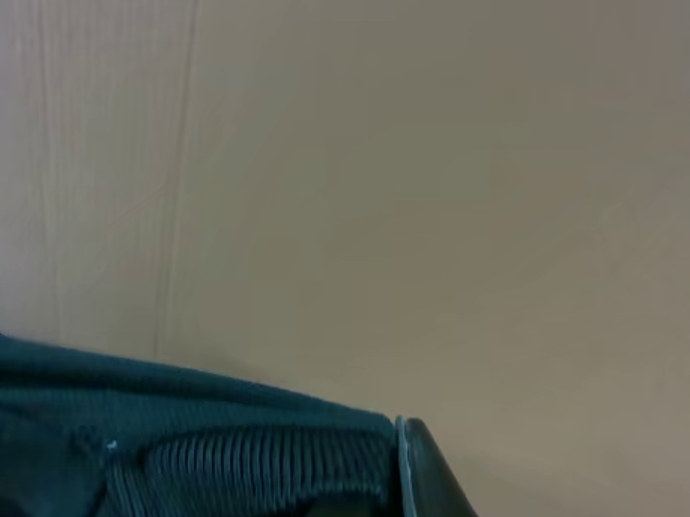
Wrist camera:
Point (99, 346) is farther from the camera than point (665, 439) by 142 mm.
Point (271, 355) is farther from the camera than point (447, 199) by 94 mm.
The z-distance from the camera to point (668, 289) is 236 mm.
Looking through the camera, point (623, 382) is about 267 mm away.
From where the picture was taken, point (283, 111) is about 266 mm away.
Between point (623, 382) and point (447, 199), the distance is 149 mm.
